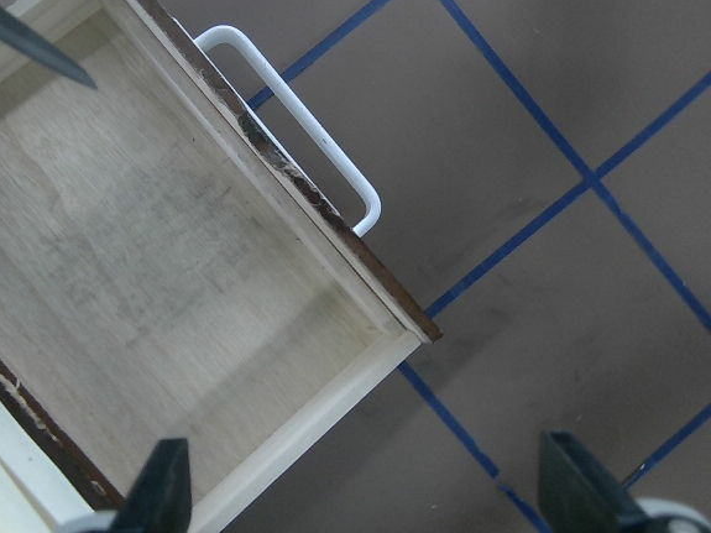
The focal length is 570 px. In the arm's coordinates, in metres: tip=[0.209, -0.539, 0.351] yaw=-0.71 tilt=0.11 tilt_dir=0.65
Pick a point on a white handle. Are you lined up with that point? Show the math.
White handle: at (220, 35)
Where the gripper would land: (329, 324)
Error right in the image ≈ -0.068 m
Error up in the image ≈ 0.195 m
Image right, in the arm's axes = (cos(yaw), sin(yaw)) = (cos(-0.71), sin(-0.71)) = (0.758, -0.652)
Image up, in the arm's axes = (-sin(yaw), cos(yaw)) = (0.652, 0.758)
Move = error right · image right + error up · image up = -0.068 · (0.758, -0.652) + 0.195 · (0.652, 0.758) = (0.076, 0.192) m
New position = tip + move = (0.209, -0.539) + (0.076, 0.192) = (0.285, -0.347) m
Distance to move = √(0.076² + 0.192²) = 0.206 m
Lined up (within 0.02 m)? 0.206 ≥ 0.02, so no
